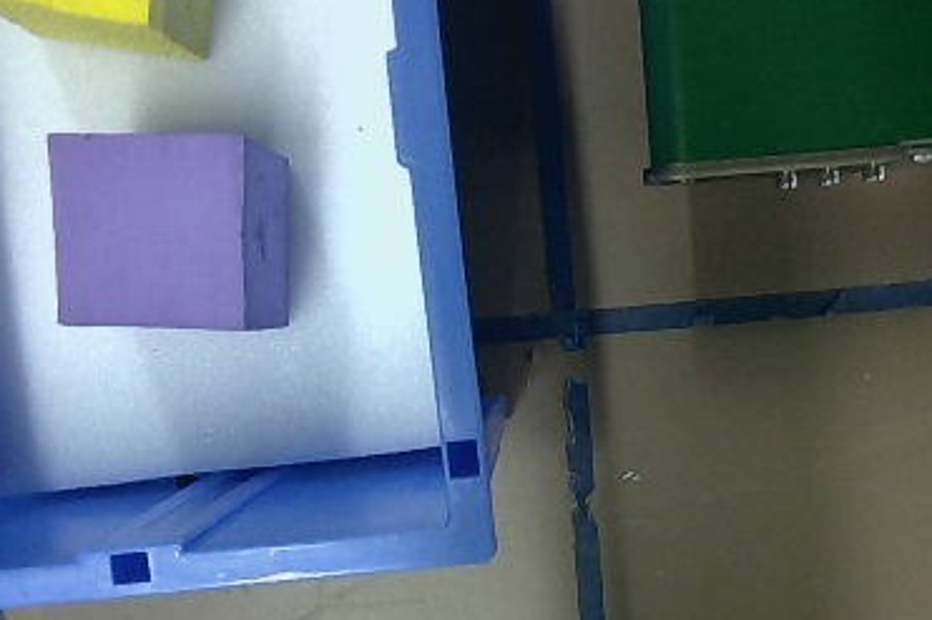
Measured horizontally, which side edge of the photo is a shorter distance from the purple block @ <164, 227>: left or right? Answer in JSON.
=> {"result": "left"}
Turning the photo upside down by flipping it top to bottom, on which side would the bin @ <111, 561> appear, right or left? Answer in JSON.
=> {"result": "left"}
